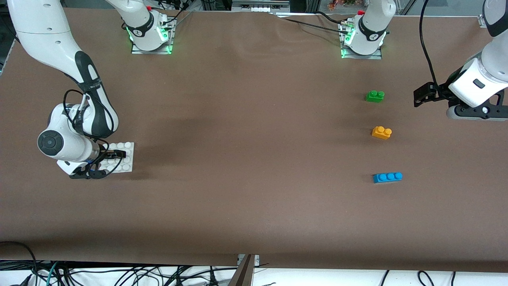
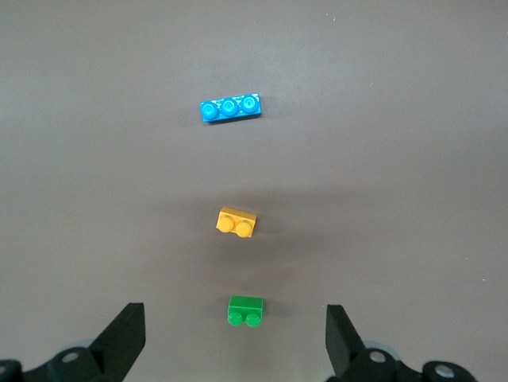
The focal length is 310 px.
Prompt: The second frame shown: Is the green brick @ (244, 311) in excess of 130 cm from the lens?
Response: No

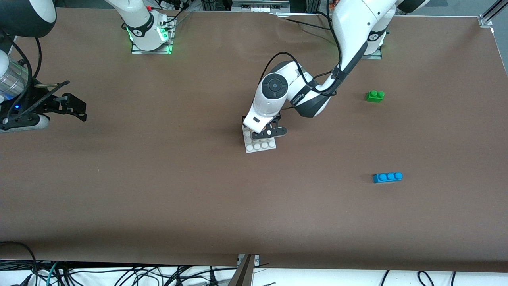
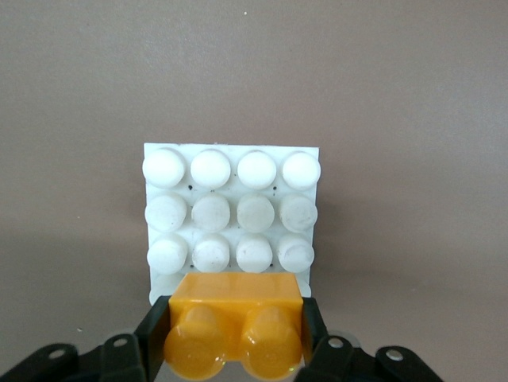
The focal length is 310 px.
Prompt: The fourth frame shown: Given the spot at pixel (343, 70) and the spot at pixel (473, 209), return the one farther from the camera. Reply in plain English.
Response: The farther one is the spot at pixel (473, 209).

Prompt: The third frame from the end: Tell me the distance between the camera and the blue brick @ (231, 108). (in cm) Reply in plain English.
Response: Close to 47.3 cm.

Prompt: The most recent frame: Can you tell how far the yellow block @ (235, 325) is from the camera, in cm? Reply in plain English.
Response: The yellow block @ (235, 325) sits about 14.2 cm away.

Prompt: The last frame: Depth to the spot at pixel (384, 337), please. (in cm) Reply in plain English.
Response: 27.9 cm from the camera.

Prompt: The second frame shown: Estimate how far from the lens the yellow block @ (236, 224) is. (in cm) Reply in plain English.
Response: I'd estimate 51.7 cm.

